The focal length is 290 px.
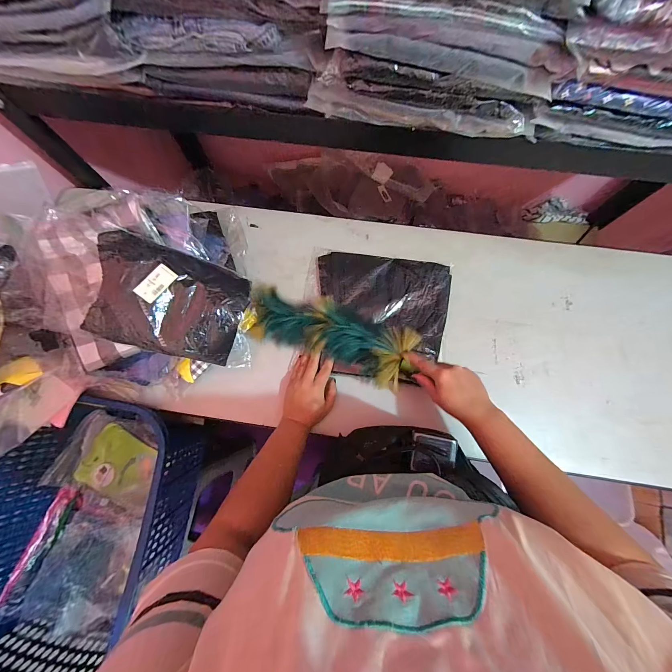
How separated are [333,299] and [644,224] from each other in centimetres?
134.6

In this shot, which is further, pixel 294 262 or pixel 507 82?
pixel 294 262

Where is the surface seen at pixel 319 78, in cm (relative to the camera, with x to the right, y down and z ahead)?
(-2.1, -33.6, 38.2)

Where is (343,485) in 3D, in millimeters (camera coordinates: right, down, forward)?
(8, 156, 305)

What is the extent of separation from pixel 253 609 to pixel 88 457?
0.842 meters

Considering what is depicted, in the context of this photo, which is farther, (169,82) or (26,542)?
(26,542)

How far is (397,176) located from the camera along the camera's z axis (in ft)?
3.167

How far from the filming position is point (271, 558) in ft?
0.674

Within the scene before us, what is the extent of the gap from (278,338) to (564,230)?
107.6 centimetres

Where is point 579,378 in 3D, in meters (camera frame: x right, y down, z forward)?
(0.458, 0.080, 0.550)

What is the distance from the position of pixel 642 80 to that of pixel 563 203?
87.7 centimetres

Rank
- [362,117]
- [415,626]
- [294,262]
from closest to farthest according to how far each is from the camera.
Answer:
[415,626], [362,117], [294,262]

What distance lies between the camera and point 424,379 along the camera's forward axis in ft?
1.573

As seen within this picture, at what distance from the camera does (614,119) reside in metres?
0.376

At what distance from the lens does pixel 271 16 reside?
34.4 centimetres

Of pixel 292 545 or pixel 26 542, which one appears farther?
pixel 26 542

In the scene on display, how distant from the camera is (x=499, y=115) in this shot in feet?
1.285

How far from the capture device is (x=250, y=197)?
1.069 meters

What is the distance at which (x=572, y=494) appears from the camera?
1.104ft

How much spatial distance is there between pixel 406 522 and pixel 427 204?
3.303 ft

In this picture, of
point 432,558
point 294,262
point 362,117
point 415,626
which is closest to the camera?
point 415,626

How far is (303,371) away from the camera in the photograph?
53.8 centimetres

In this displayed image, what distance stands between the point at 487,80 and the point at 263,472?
57.4 centimetres
